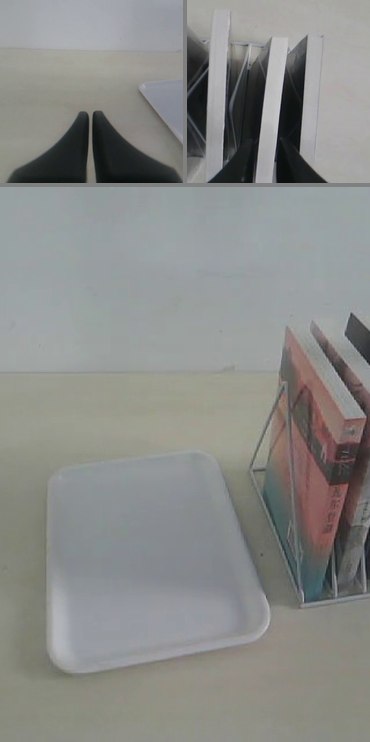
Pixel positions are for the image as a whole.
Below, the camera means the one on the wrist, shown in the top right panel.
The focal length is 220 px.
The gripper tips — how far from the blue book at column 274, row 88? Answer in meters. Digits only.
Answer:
0.045
